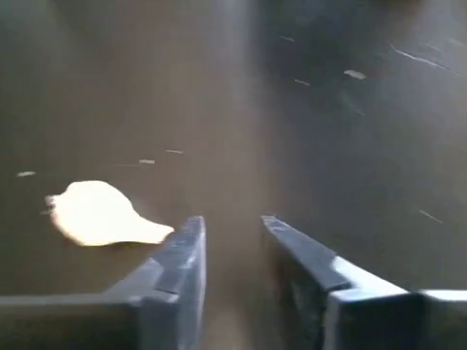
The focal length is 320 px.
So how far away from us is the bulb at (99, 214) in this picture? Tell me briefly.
The estimated depth of the bulb at (99, 214) from the camera is 193 millimeters.
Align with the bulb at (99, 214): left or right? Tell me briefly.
The lateral correction needed for the bulb at (99, 214) is to the left.
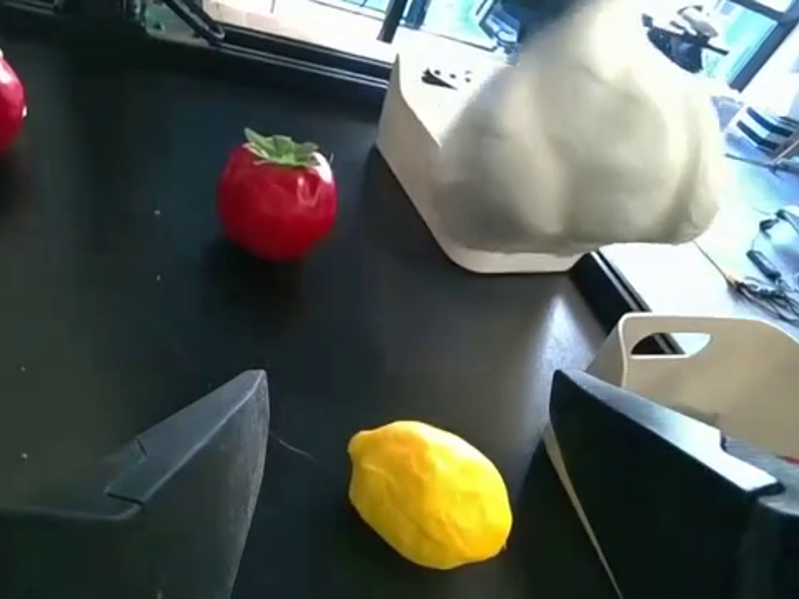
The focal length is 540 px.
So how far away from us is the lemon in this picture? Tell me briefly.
The estimated depth of the lemon from the camera is 198 millimeters.
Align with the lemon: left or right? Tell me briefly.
The lateral correction needed for the lemon is to the right.
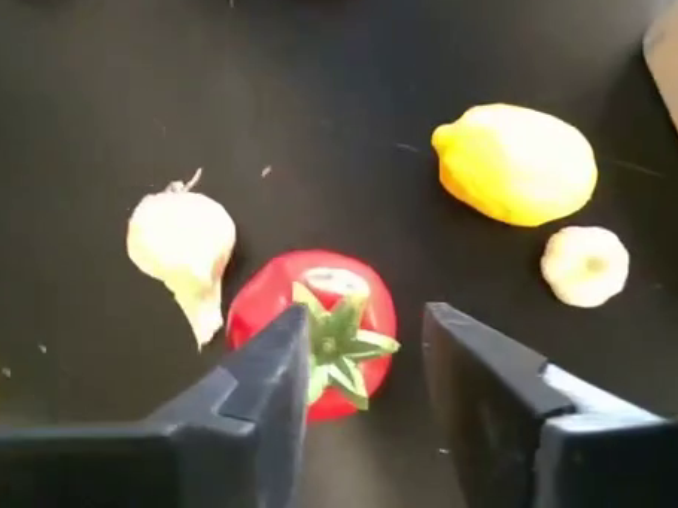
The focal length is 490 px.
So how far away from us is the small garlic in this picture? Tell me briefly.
The estimated depth of the small garlic from the camera is 206 millimeters.
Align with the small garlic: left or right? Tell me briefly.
The lateral correction needed for the small garlic is to the right.
